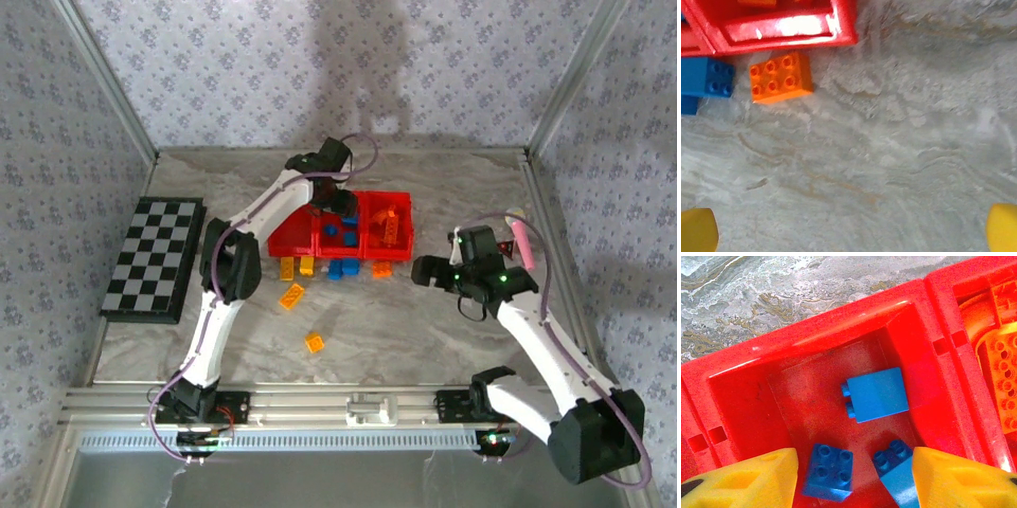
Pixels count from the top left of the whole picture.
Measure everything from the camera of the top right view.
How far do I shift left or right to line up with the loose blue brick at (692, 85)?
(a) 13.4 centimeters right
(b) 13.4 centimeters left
b
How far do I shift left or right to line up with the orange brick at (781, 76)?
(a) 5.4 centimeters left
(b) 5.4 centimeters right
a
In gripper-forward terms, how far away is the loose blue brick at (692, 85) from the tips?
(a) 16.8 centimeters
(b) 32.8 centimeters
a
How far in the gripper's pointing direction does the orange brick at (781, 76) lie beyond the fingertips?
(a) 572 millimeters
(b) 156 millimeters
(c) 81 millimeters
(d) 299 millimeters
b
